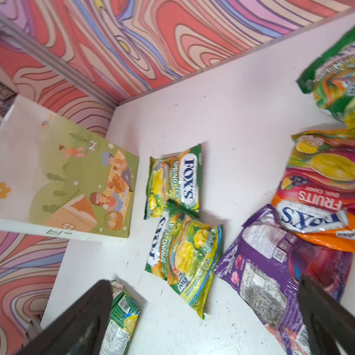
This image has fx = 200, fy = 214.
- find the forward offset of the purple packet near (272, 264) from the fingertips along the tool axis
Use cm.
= 10.0
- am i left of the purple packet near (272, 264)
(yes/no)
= Yes
